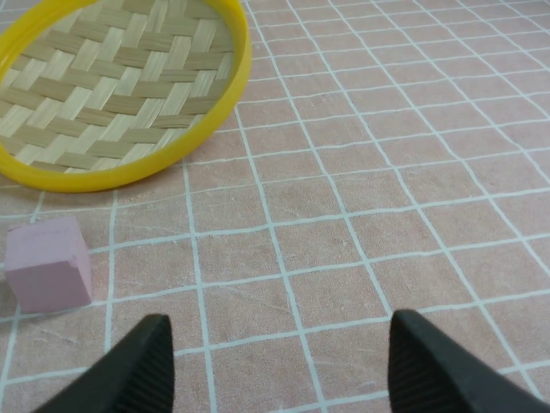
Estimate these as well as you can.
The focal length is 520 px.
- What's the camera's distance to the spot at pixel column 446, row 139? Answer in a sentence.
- Measured from the camera, the spot at pixel column 446, row 139 is 39.3 cm away.
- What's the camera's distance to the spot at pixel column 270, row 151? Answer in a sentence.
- Measured from the camera, the spot at pixel column 270, row 151 is 38.5 cm away.
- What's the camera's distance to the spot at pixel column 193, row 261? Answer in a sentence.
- Measured from the camera, the spot at pixel column 193, row 261 is 29.9 cm away.
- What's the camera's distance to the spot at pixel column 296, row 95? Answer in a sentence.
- Measured from the camera, the spot at pixel column 296, row 95 is 44.9 cm away.
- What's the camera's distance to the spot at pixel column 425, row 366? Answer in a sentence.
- Measured from the camera, the spot at pixel column 425, row 366 is 9.6 cm away.
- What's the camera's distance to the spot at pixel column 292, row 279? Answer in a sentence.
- Measured from the camera, the spot at pixel column 292, row 279 is 28.9 cm away.
